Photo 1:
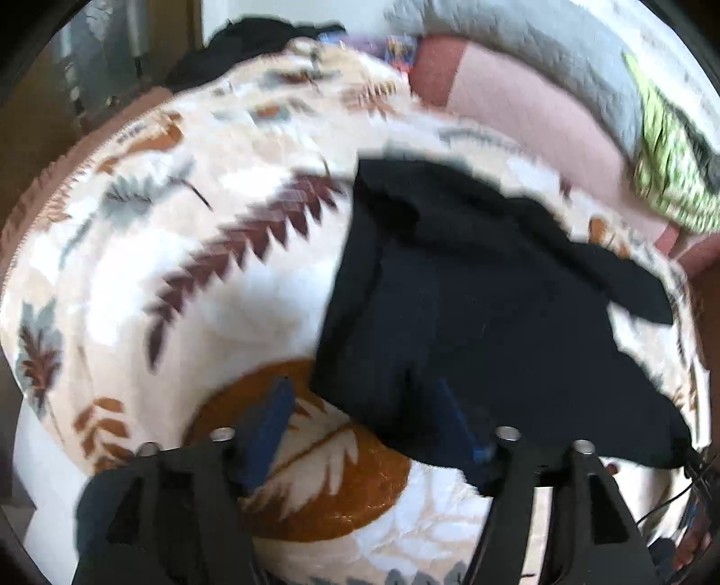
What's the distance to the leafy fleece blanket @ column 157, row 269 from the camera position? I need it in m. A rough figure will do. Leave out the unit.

0.16

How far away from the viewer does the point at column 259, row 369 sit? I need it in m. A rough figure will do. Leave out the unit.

0.15

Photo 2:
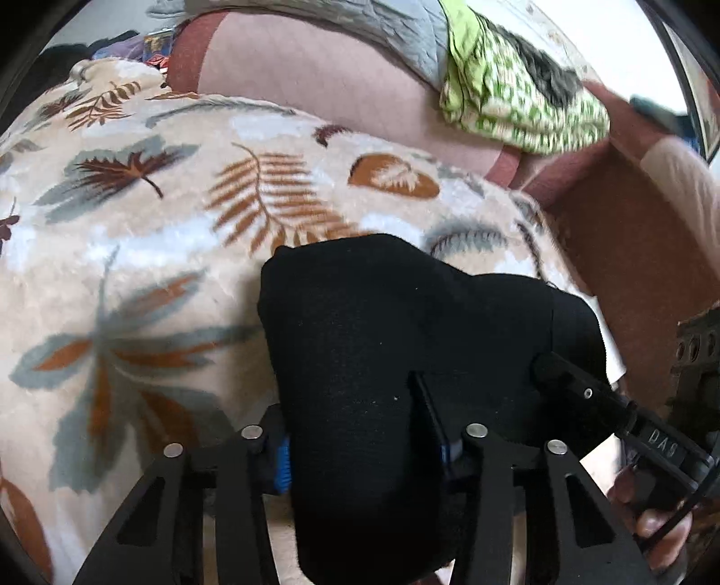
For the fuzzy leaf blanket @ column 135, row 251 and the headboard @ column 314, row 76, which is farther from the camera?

headboard

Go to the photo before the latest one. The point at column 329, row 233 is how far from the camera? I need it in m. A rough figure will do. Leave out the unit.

0.21

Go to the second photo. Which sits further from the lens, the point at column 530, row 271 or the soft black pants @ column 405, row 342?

point at column 530, row 271

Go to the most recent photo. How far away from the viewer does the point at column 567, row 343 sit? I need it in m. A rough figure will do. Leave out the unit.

0.15

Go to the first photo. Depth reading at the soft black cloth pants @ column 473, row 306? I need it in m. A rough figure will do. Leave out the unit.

0.18

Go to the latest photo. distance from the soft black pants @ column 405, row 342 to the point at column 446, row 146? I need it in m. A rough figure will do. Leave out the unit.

0.51

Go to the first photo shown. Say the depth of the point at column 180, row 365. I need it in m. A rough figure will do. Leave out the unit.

0.14

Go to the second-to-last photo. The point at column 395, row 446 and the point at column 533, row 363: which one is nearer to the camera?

point at column 395, row 446

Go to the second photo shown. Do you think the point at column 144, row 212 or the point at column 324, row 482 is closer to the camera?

point at column 324, row 482

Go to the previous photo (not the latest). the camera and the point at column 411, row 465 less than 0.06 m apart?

No.

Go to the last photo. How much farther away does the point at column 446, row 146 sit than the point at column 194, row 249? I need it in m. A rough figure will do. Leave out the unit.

0.31

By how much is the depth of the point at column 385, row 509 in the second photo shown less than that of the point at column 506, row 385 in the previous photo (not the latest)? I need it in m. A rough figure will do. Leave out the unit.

0.08

